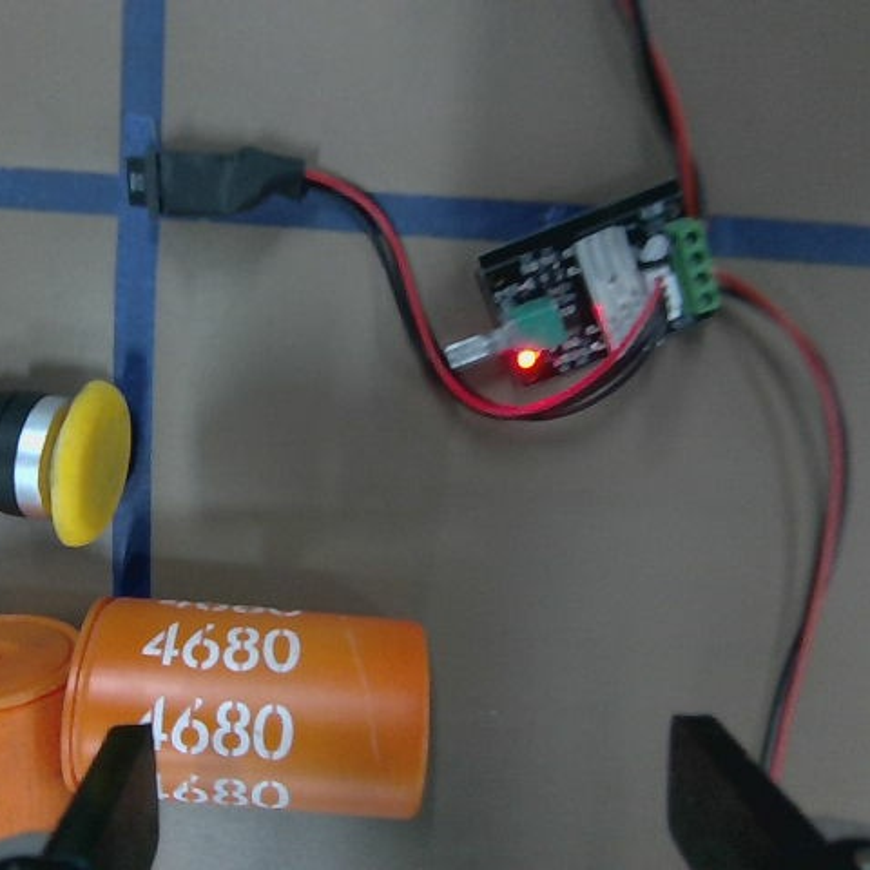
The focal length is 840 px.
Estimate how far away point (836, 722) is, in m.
0.234
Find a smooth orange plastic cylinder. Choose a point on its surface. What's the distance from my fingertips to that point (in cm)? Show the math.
Where the fingertips would meet: pixel (405, 739), depth: about 16.0 cm
Smooth orange plastic cylinder: pixel (272, 707), depth: about 19.0 cm
Ahead = object depth - fingertip depth = 19.0 - 16.0 = 3.0 cm
Right of the fingertips: about -2.8 cm
Down from the fingertips: about 0.4 cm
Total distance = sqrt(ahead^2 + right^2 + down^2) = sqrt(3.0^2 + (-2.8)^2 + 0.4^2) = 4.1 cm
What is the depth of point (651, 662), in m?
0.230
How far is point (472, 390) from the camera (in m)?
0.208
